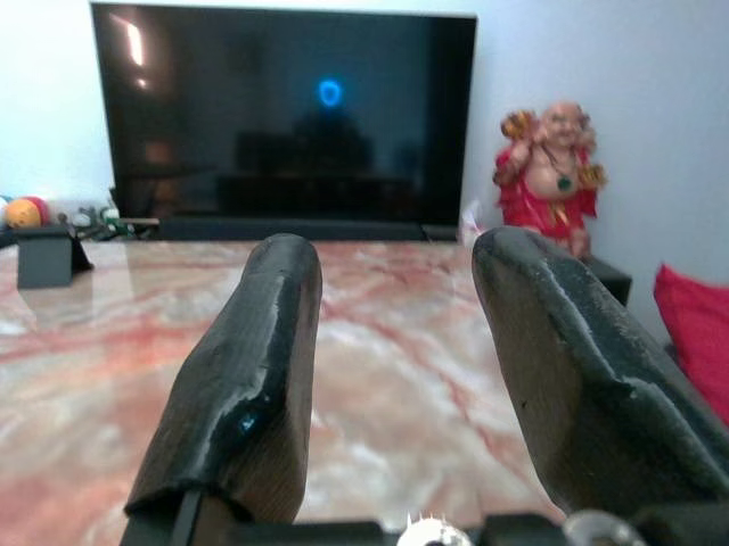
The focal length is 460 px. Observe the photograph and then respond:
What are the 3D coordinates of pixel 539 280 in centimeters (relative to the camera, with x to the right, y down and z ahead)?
(2.8, 0.2, 7.3)

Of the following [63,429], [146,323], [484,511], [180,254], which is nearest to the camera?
[484,511]

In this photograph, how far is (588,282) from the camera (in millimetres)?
70

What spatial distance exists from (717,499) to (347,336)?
17.14 inches

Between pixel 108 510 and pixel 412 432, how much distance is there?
0.198 metres

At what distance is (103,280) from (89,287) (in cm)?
2.7

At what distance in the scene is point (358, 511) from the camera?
0.875ft

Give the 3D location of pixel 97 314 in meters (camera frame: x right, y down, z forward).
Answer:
(-0.308, 0.052, 0.528)

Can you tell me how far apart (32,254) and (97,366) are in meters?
0.296

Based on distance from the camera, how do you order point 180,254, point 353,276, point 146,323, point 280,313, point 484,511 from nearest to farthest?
point 280,313 < point 484,511 < point 146,323 < point 353,276 < point 180,254

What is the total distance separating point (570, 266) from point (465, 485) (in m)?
0.255

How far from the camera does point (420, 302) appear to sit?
583 mm

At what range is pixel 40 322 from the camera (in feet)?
1.651

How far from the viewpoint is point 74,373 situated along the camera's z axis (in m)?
0.405

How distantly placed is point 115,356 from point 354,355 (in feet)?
0.746

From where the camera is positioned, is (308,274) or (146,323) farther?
(146,323)

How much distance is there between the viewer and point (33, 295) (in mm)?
585

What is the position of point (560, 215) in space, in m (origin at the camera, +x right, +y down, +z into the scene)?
(0.588, -0.161, 1.358)

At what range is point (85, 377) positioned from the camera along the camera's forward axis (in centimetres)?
39.9

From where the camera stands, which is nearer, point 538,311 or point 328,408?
point 538,311

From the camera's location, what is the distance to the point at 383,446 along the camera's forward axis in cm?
32.1

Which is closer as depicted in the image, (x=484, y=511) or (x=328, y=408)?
(x=484, y=511)

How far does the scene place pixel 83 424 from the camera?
0.337 meters
